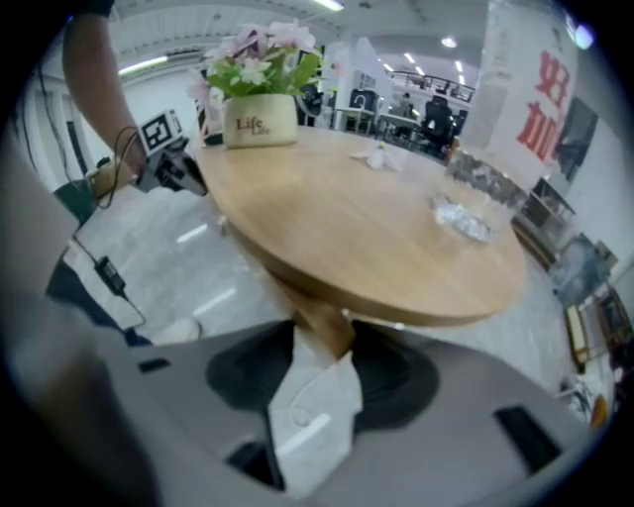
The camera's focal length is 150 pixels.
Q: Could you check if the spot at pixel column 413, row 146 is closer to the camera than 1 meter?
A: No.
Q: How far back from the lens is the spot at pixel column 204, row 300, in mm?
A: From the lens, the spot at pixel column 204, row 300 is about 469 millimeters away.
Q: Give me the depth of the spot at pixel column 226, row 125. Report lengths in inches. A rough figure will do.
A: The range from the camera to the spot at pixel column 226, row 125 is 7 inches.
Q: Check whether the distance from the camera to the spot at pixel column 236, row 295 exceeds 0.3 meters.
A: Yes.
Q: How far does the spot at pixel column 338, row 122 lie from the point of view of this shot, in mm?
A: The distance between the lens and the spot at pixel column 338, row 122 is 2915 millimeters.
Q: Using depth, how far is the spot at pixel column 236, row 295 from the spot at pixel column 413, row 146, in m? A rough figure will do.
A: A straight line from the spot at pixel column 236, row 295 to the spot at pixel column 413, row 146 would be 3.52 meters long.
